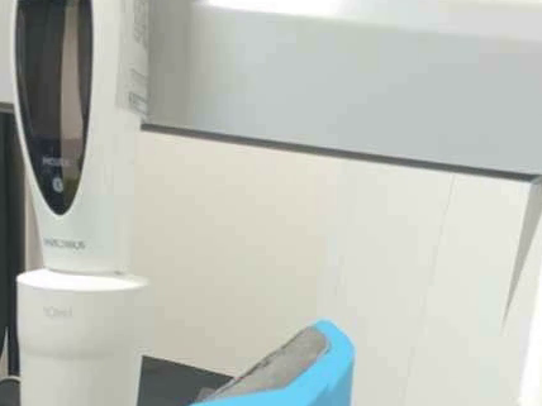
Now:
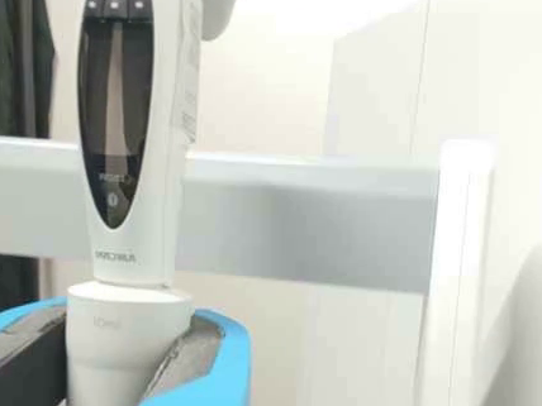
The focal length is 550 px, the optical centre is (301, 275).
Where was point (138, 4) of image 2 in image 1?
moved
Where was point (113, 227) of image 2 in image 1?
moved
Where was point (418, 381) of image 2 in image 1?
[526, 290]
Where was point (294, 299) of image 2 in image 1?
[298, 242]
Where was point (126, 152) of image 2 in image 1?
moved
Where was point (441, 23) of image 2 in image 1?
out of view
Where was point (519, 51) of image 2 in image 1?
out of view
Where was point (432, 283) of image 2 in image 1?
out of view
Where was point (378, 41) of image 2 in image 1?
out of view
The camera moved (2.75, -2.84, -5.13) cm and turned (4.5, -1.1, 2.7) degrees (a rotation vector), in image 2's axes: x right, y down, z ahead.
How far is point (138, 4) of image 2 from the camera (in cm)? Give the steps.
In image 1: it moved, so can't triangulate
Depth ≈ 10.3 cm
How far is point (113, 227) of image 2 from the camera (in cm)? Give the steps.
In image 1: it moved, so can't triangulate
Depth ≈ 11.3 cm
